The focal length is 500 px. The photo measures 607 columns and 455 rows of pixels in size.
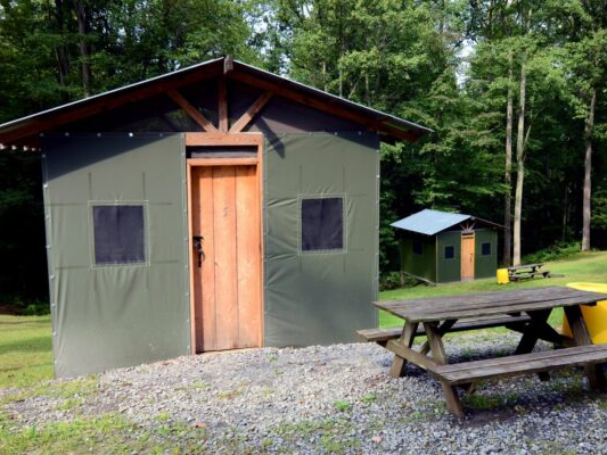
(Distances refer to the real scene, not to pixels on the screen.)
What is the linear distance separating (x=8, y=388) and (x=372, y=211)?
451 cm

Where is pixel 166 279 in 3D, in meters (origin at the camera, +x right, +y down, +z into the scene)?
(-1.59, 0.60, 5.89)

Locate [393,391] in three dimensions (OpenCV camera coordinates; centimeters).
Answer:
(81, 147, 449)

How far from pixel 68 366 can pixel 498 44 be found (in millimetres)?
23425

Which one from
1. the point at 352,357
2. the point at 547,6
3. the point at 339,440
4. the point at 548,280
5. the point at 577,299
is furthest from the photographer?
the point at 547,6

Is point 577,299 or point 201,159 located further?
point 201,159

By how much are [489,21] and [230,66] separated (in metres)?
25.5

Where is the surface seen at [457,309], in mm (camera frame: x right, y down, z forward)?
(1329, 714, 4335)

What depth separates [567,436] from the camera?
141 inches

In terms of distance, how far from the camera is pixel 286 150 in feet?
20.1

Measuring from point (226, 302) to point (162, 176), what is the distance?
1.70 meters

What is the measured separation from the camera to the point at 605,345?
14.3 feet

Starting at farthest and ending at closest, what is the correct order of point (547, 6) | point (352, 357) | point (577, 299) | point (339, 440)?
1. point (547, 6)
2. point (352, 357)
3. point (577, 299)
4. point (339, 440)

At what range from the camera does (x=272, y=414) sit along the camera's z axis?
414 cm

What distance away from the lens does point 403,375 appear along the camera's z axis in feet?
15.9

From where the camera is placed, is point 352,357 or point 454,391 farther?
point 352,357

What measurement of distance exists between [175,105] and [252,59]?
17701 mm

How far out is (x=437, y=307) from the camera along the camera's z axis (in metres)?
4.50

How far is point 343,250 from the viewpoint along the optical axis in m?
6.35

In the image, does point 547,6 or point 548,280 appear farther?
point 547,6

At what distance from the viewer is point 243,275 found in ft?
20.6

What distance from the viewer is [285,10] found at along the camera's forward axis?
84.3 feet

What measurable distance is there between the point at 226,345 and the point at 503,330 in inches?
152
